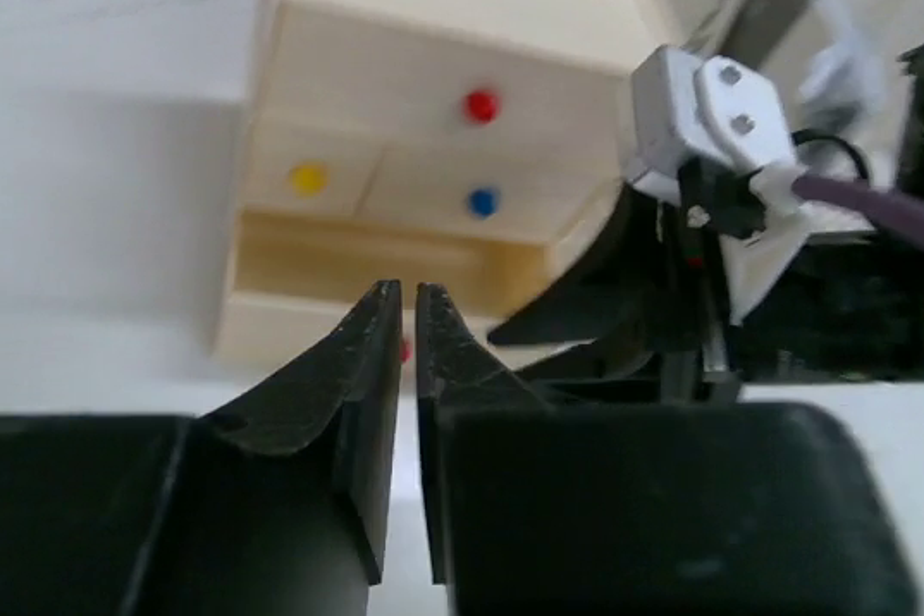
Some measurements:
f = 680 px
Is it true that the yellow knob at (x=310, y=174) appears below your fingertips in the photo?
no
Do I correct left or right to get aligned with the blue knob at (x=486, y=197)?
right
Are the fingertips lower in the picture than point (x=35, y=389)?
no
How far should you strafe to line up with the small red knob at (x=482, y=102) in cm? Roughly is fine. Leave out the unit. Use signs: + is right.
3
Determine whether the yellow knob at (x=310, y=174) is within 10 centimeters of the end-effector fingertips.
no
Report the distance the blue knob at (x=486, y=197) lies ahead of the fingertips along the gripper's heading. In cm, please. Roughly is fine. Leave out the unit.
20
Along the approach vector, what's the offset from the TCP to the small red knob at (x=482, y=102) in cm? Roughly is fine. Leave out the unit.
19
